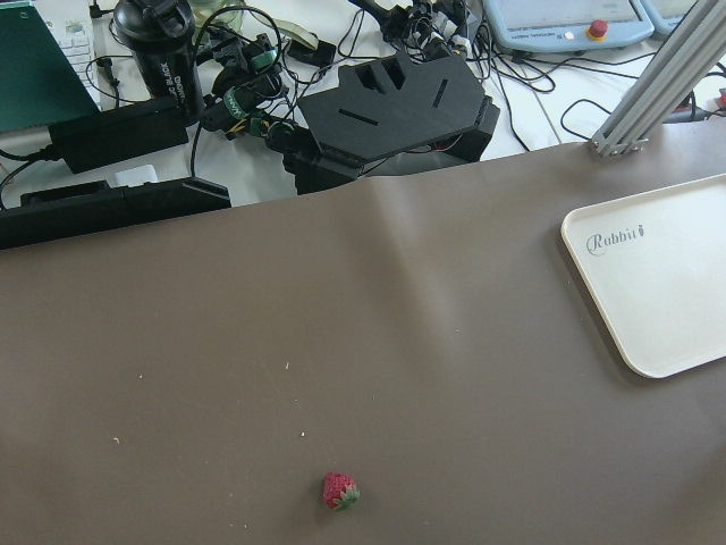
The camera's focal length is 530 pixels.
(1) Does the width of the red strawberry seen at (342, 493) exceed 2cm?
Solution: Yes
